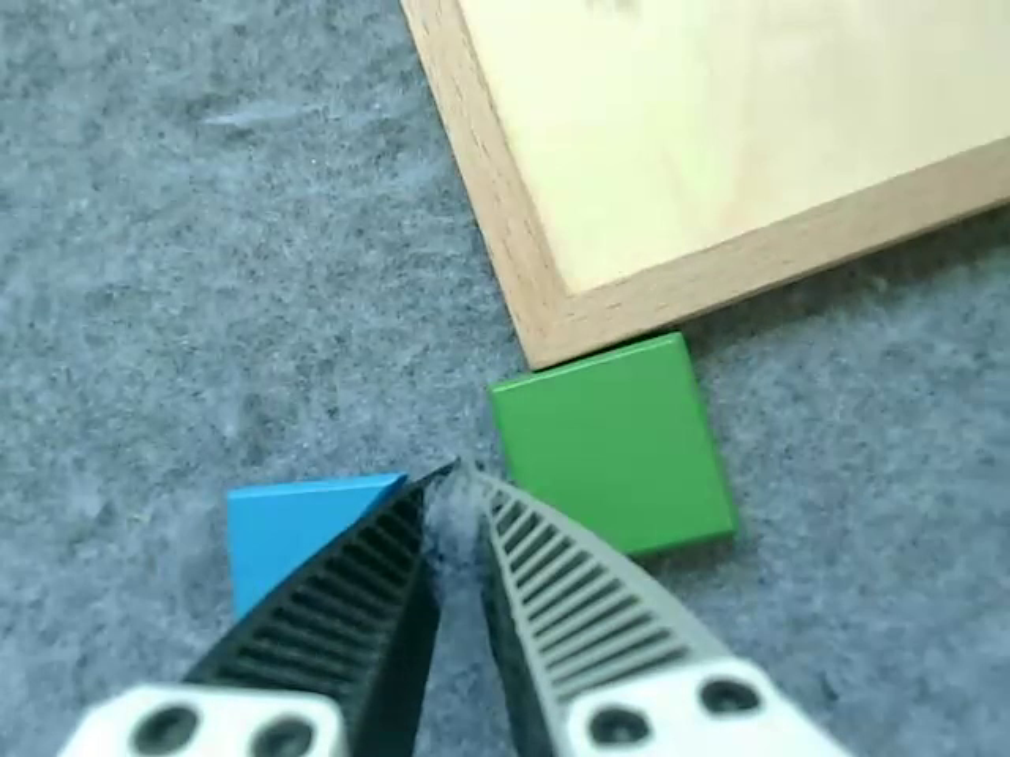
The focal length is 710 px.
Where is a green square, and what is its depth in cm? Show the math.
Position in the image: (616, 447)
Endpoints: (583, 359), (642, 557)
Apparent size = sqrt((642 - 583)^2 + (557 - 359)^2) = 207 px
Real size: about 3.5 cm
Depth = focal length * real size / apparent size = 710 * 3.5 / 207 = 12.0 cm
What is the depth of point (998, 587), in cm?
11.8
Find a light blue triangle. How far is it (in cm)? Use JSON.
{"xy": [292, 529], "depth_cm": 12.9}
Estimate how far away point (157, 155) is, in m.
0.148
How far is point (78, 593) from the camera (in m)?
0.146
